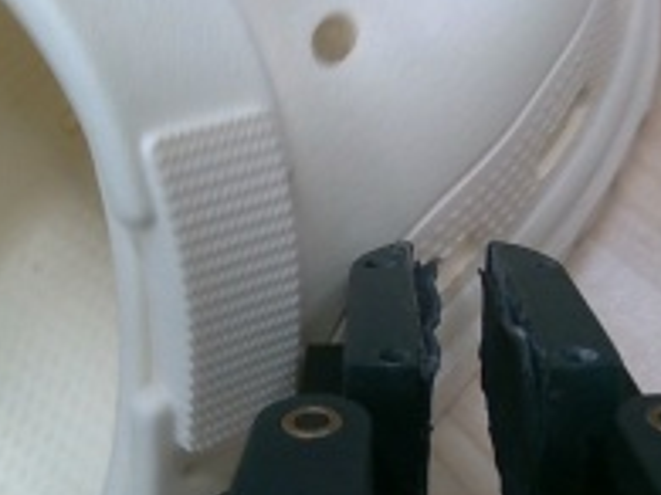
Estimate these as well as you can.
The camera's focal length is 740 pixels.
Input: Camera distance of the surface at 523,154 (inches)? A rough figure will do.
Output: About 5in
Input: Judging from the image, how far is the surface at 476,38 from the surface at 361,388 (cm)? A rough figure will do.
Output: About 6cm
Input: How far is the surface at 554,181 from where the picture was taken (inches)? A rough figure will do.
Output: About 5in
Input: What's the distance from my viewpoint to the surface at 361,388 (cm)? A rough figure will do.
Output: About 7cm
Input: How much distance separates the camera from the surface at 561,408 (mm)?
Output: About 72mm
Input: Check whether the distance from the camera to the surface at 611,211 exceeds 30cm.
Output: No
